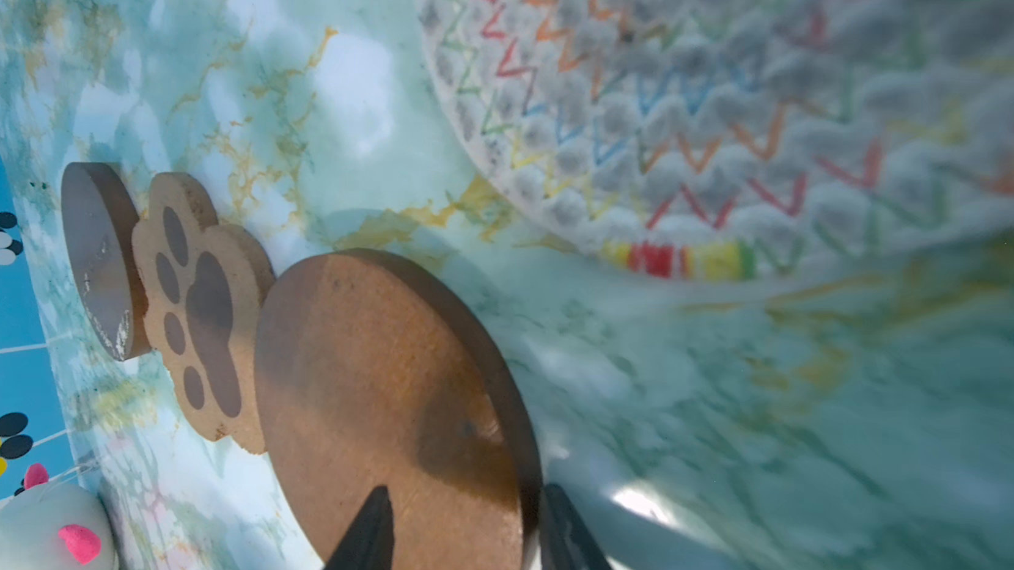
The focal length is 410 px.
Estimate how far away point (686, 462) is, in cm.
7.5
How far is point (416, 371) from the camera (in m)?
0.101
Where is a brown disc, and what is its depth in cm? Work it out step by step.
Location: (99, 215)
Opposite edges: (95, 163), (113, 358)
Span in the image = sqrt((113 - 95)**2 + (358 - 163)**2) = 196 px
Real span ~ 10.7 cm
Depth = focal length * real span / span in the image = 410 * 10.7 / 196 = 22.4 cm
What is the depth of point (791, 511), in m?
0.067
